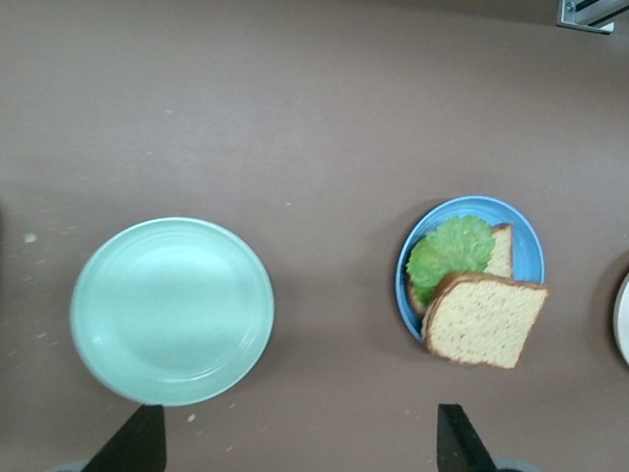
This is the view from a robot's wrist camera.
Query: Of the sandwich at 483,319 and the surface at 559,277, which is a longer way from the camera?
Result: the surface at 559,277
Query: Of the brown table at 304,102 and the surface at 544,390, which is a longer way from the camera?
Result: the surface at 544,390
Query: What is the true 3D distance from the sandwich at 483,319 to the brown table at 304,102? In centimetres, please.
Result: 32.1 cm
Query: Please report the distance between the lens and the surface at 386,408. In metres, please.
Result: 0.569 m
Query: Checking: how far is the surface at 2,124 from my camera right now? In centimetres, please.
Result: 46.3 cm
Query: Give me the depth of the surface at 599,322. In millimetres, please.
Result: 624 mm
